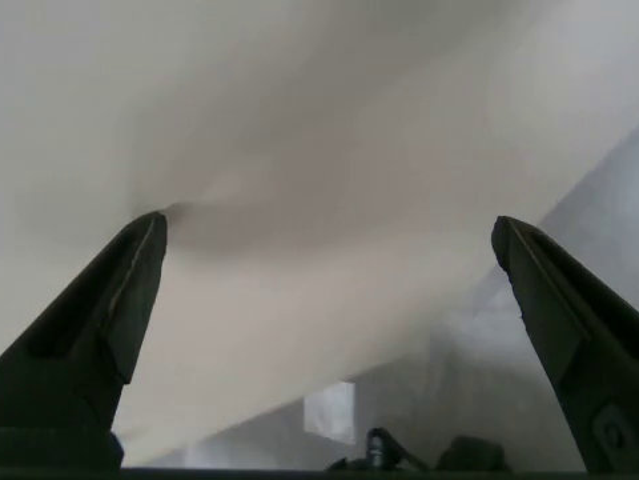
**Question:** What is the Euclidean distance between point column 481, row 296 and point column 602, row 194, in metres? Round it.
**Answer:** Roughly 0.19 metres

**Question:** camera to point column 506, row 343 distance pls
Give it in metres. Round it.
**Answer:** Roughly 0.57 metres

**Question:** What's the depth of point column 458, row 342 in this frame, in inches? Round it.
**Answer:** Roughly 24 inches

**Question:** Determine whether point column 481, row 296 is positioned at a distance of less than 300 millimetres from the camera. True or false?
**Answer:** False

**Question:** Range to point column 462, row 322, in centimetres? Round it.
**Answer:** Roughly 61 centimetres

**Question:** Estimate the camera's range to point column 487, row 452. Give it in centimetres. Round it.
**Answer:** Roughly 53 centimetres

